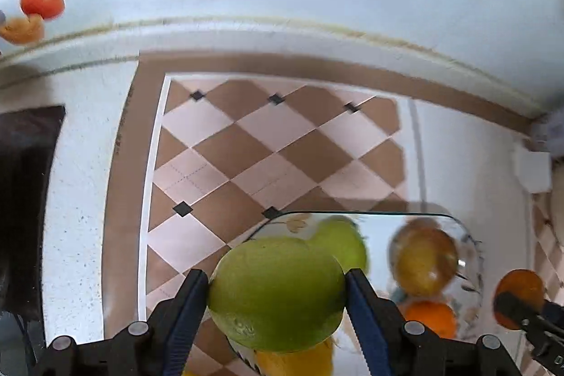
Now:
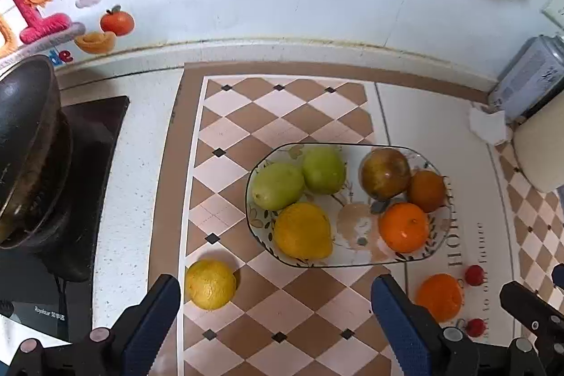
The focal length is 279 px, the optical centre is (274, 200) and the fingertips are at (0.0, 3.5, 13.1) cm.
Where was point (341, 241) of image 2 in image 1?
[345, 342]
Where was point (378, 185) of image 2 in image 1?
[421, 288]
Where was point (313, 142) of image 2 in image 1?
[324, 205]
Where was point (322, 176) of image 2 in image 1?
[338, 277]
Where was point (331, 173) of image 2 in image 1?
[350, 267]
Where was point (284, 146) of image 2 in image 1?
[281, 213]
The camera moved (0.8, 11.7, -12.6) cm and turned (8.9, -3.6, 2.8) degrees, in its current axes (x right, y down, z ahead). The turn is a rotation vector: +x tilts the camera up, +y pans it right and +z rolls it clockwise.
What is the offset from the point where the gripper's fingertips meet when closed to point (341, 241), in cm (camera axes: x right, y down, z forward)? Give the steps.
Same point in image 1: (345, 342)
Lens distortion: too large to triangulate
Estimated depth: about 33.3 cm
Right of the camera: about 8.2 cm
Down from the camera: about 5.0 cm
Offset = (right, down, depth) - fingertips = (8.2, 5.0, 33.3) - (0.0, 3.5, 13.1) = (8.2, 1.5, 20.2) cm
Is that point where the fingertips would close? no
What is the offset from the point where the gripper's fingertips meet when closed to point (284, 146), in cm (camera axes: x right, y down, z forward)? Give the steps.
Same point in image 1: (281, 213)
Lens distortion: small
Corrected for the turn = (281, 213) rotated by (-8.9, 3.6, -2.8) degrees = (301, 256)
Parallax in y = 256 - 146 = 110 px
Pixels from centre = 256 - 200 = 56 px
Depth = (focal length * move down - pixels from centre * move ahead) / parallax = (279 * 11.7 - 56 * (-12.6)) / 110 = (3264.3 - (-705.6)) / 110 = 3969.9 / 110 = 36.1 cm
Right of the camera: about 1.4 cm
Down from the camera: about -7.1 cm
Offset = (right, down, depth) - fingertips = (1.4, -7.1, 36.1) - (0.0, 3.5, 13.1) = (1.4, -10.6, 23.0) cm
Is that point where the fingertips would close? no
